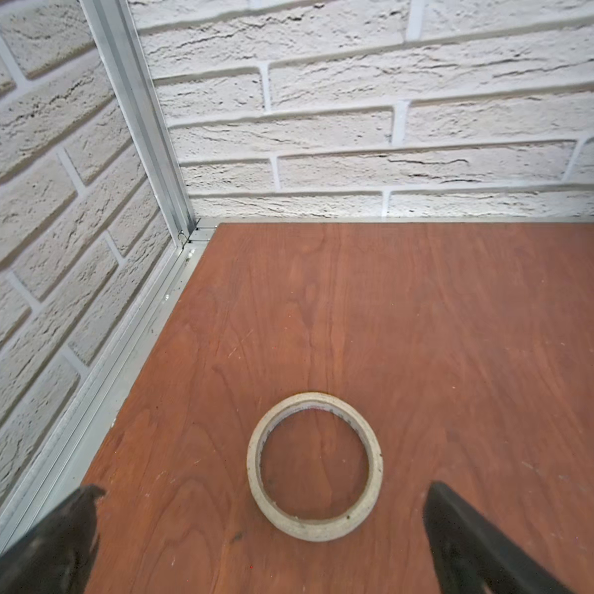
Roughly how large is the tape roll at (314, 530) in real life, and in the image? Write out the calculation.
Physical size ≈ 9.3 cm
Edge pixels: (265, 516), (364, 418)
Apparent size = √((364 − 265)² + (516 − 418)²) = 139 px
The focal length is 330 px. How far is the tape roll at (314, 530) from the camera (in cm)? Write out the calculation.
Distance = focal length × physical size ÷ apparent size = 330 × 9.3 ÷ 139 = 22.1 cm
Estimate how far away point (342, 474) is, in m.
0.233
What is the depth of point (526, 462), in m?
0.220
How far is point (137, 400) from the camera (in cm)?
31.6
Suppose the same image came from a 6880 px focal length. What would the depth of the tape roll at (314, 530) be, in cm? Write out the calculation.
Distance = focal length × physical size ÷ apparent size = 6880 × 9.3 ÷ 139 = 460.3 cm
